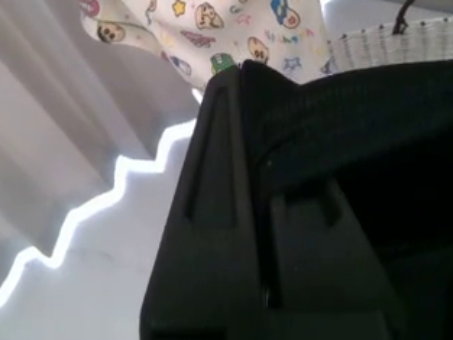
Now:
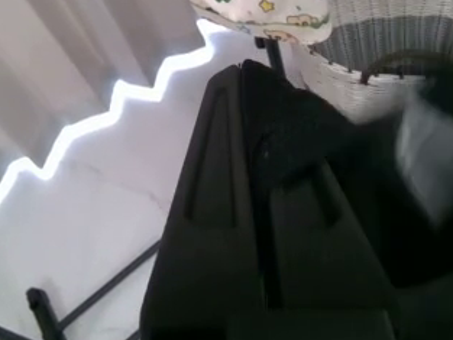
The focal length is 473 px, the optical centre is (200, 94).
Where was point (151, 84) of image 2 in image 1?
[152, 157]
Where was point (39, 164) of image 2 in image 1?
[47, 252]
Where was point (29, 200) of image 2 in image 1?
[38, 291]
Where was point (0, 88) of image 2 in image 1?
[4, 179]
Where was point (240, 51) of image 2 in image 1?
hidden
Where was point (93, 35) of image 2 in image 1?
[95, 116]
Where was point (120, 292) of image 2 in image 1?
out of view
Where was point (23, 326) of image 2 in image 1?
out of view
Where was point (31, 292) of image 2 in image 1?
out of view
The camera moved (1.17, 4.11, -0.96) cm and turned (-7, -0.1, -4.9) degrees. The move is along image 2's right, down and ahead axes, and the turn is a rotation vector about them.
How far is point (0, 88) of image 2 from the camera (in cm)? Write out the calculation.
In image 1: (4, 179)
Lens distortion: small
With the camera's turn undone = (4, 179) rotated by (7, 0.1, 4.9) degrees = (3, 104)
Disparity in y = 104 − 88 = 16 px
Pixels from centre = 104 − 94 = 10 px
Depth = (focal length × move down − pixels from centre × move ahead) / disparity = (473 × 4.11 − 10 × (-0.96)) / 16 = (1944.03 − (-9.6)) / 16 = 1953.63 / 16 = 122.1 cm
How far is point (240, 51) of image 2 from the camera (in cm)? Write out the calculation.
In image 1: hidden, so can't triangulate
Depth by eye ≈ 147.8 cm
